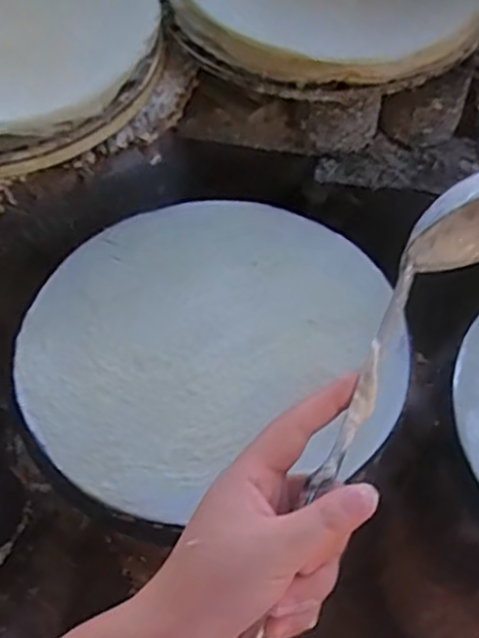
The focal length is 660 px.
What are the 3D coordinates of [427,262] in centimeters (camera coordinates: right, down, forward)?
(10.0, -2.9, 35.3)

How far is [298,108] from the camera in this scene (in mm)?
801

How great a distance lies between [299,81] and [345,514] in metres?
0.55

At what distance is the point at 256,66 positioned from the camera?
730 mm

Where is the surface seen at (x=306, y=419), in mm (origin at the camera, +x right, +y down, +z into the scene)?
(31, 47, 305)

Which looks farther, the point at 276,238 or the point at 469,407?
the point at 276,238

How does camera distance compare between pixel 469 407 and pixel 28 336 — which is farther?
pixel 28 336

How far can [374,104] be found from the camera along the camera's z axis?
791 millimetres

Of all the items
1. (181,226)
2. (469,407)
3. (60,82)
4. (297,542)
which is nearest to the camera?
(297,542)

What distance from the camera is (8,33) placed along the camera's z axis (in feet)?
2.76

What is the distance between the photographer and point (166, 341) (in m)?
0.65

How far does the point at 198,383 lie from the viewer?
0.61 metres

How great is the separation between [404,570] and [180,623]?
0.65 m

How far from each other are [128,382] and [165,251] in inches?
6.56

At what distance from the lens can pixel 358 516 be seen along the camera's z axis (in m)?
0.28

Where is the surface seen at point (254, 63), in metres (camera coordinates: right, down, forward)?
(0.017, -0.263, 0.730)

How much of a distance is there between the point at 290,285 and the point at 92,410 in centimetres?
23.0

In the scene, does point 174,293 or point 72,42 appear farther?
point 72,42

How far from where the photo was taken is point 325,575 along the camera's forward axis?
0.29 m

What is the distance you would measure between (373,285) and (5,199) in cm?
40.2

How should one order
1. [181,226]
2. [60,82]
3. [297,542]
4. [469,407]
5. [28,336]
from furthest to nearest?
1. [60,82]
2. [181,226]
3. [28,336]
4. [469,407]
5. [297,542]

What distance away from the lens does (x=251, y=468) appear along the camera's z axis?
29.9cm

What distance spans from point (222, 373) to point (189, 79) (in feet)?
1.21
